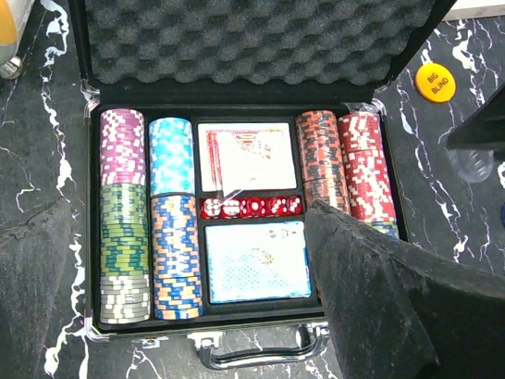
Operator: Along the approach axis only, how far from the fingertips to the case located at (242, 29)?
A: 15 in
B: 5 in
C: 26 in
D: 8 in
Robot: D
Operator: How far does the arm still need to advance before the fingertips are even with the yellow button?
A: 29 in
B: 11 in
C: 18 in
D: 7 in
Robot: B
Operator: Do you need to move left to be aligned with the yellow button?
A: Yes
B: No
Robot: B
